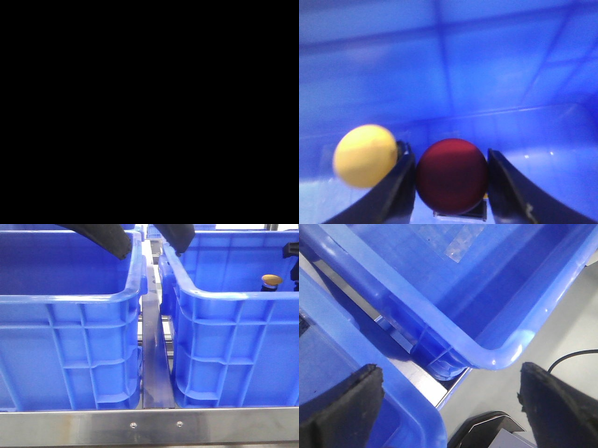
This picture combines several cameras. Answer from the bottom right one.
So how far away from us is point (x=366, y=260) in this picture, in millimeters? Around 182 millimeters
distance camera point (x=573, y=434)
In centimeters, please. Around 7.2 centimeters
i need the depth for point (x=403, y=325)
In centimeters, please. Around 25.2 centimeters
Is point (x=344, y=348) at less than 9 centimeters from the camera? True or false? False
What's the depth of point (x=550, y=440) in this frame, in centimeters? Around 8.8 centimeters
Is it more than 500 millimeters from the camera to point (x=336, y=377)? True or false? False
